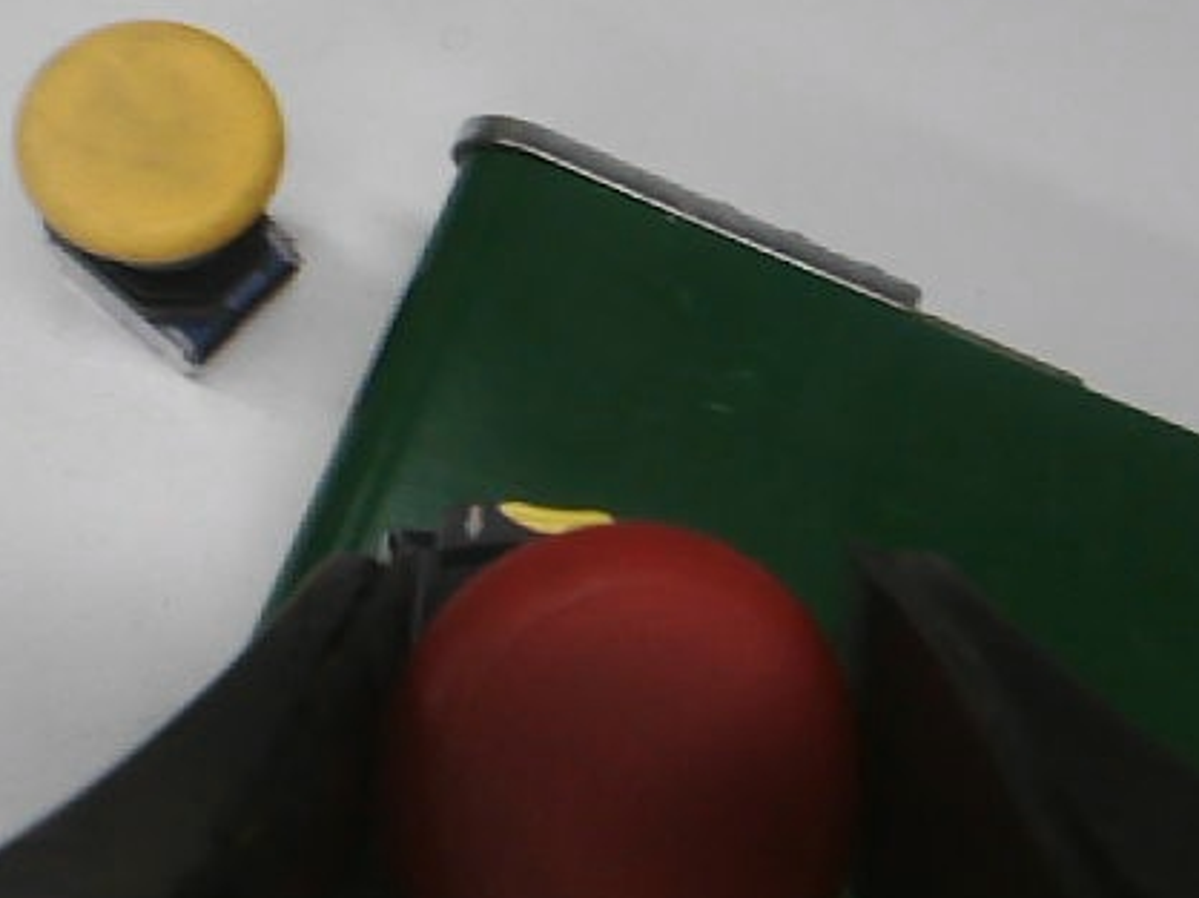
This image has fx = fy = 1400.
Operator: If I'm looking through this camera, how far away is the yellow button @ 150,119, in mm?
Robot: About 209 mm from the camera.
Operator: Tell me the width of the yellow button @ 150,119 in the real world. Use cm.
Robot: Looks like 4 cm.
